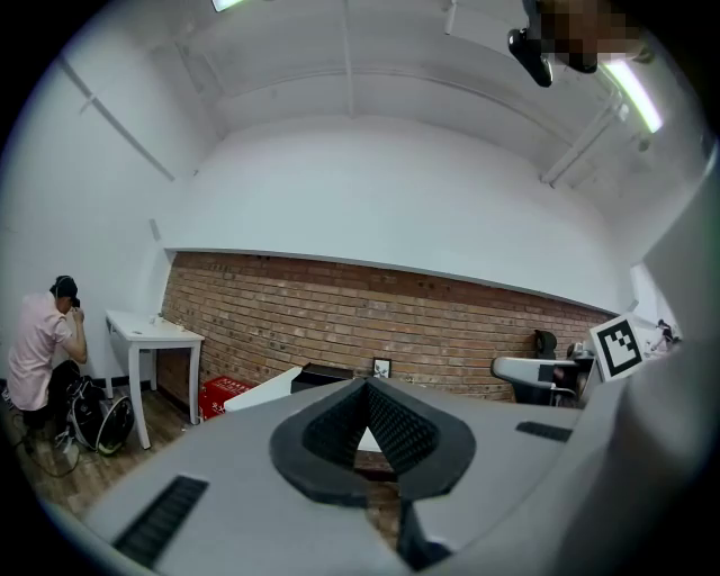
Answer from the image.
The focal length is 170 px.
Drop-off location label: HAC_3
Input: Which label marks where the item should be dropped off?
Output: The item should be dropped off at HAC_3.
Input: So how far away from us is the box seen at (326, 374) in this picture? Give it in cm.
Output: approximately 72.8 cm
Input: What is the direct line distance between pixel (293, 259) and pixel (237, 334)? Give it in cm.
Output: approximately 65.7 cm
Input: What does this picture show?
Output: A wide fisheye view past a gripper's dark jaws shows a room with a brick and white wall, a white table, and a person in a pink shirt and black cap beside some bags.
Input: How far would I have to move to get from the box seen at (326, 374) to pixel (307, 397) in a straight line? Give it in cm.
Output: approximately 73.8 cm
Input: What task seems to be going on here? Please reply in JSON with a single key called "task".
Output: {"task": "unclear; the gripper is holding nothing visible while facing a room"}
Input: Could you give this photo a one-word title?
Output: Workspace
